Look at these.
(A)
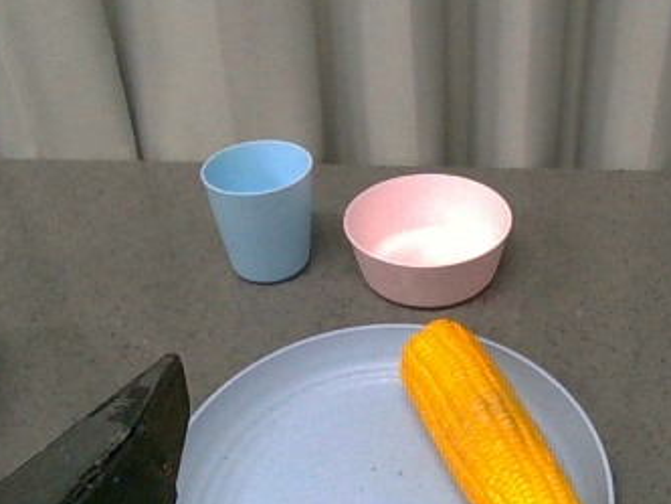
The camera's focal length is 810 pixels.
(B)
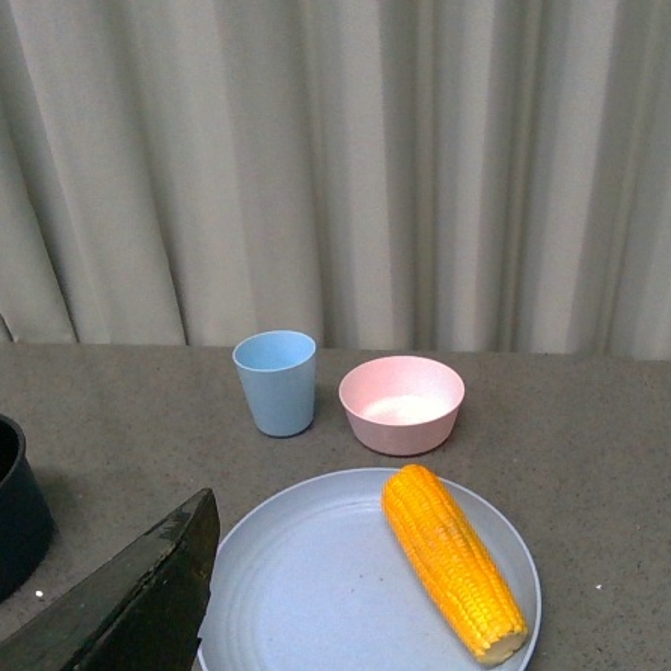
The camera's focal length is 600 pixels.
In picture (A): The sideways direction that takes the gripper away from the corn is left.
